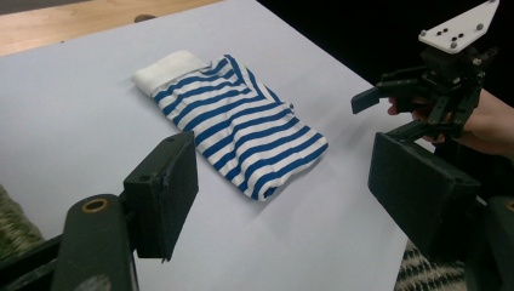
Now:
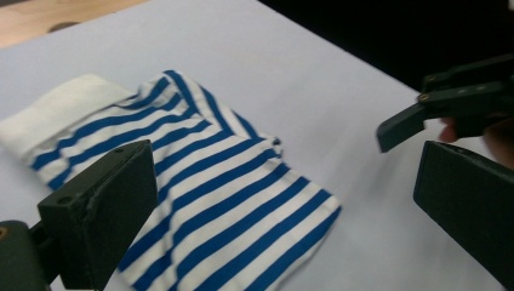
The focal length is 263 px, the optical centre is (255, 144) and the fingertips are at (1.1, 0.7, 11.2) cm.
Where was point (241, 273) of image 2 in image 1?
[273, 165]
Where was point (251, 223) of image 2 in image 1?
[276, 145]
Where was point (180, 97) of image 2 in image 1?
[233, 72]
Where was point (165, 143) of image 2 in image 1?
[228, 96]
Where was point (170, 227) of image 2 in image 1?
[233, 139]
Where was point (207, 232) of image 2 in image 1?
[254, 142]
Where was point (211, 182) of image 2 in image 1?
[254, 120]
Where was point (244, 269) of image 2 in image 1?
[274, 164]
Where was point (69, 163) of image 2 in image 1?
[177, 97]
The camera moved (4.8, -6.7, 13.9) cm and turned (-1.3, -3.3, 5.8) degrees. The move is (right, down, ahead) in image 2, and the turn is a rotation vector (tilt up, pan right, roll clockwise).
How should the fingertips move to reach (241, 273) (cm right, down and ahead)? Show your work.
Same point in image 1: (273, 165)
Lens distortion: small
Without the rotation = (273, 165) rotated by (1.3, 3.3, -5.8) degrees = (290, 156)
Parallax in y = 156 − 273 = -117 px
Pixels from centre = 156 − 144 = 12 px
Depth = (focal length × move down − pixels from centre × move ahead) / parallax = (263 × (-6.7) − 12 × 13.9) / (-117) = (-1762.1 − 166.8) / (-117) = -1928.9 / (-117) = 16.5 cm
Right of the camera = (x − centre x) × depth / focal length = (241 − 255) × 16.5 / 263 = -0.9 cm
Down from the camera = (y − centre y) × depth / focal length = (273 − 144) × 16.5 / 263 = 8.1 cm
Offset = (right, down, depth) − fingertips = (-0.9, 8.1, 16.5) − (1.1, 0.7, 11.2) = (-2.0, 7.4, 5.3) cm
Is that point where the fingertips would close? no
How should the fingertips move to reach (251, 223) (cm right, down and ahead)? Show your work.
Same point in image 1: (276, 145)
Lens distortion: small
Without the rotation = (276, 145) rotated by (1.3, 3.3, -5.8) degrees = (291, 136)
Parallax in y = 136 − 223 = -87 px
Pixels from centre = 136 − 144 = -8 px
Depth = (focal length × move down − pixels from centre × move ahead) / parallax = (263 × (-6.7) − (-8) × 13.9) / (-87) = (-1762.1 − (-111.2)) / (-87) = -1650.9 / (-87) = 19.0 cm
Right of the camera = (x − centre x) × depth / focal length = (251 − 255) × 19.0 / 263 = -0.3 cm
Down from the camera = (y − centre y) × depth / focal length = (223 − 144) × 19.0 / 263 = 5.7 cm
Offset = (right, down, depth) − fingertips = (-0.3, 5.7, 19.0) − (1.1, 0.7, 11.2) = (-1.4, 5.0, 7.8) cm
Is that point where the fingertips would close? no
